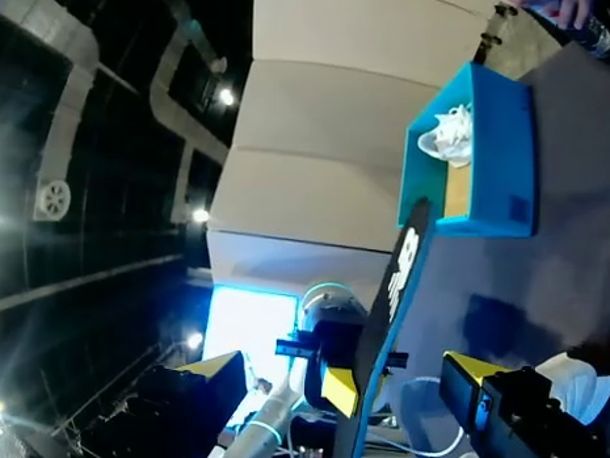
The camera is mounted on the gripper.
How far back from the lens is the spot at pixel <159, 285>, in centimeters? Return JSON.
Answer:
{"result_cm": 482.4}
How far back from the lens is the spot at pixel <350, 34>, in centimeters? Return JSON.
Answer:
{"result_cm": 170.4}
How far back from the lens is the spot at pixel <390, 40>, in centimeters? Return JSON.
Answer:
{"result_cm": 167.3}
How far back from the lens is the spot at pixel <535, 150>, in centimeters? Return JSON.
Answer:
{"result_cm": 34.5}
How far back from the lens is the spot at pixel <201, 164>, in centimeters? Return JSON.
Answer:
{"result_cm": 529.6}
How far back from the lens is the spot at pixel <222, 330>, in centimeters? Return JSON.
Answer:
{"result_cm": 184.8}
